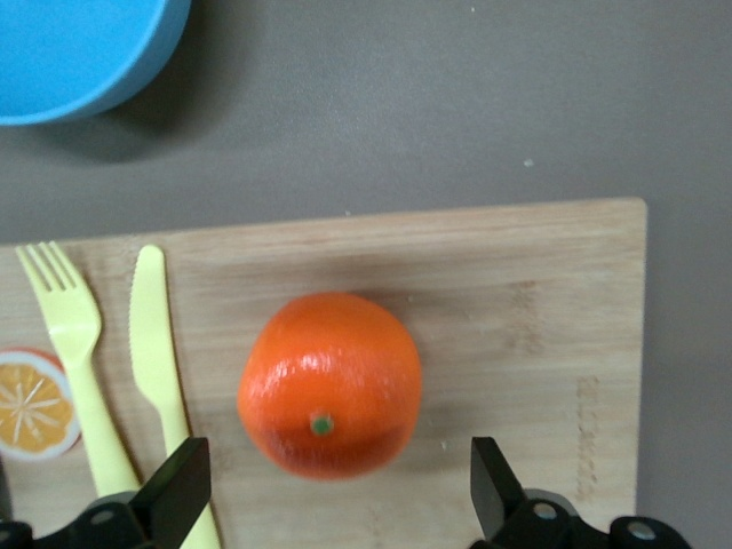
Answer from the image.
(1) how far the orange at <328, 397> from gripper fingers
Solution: 2.4 centimetres
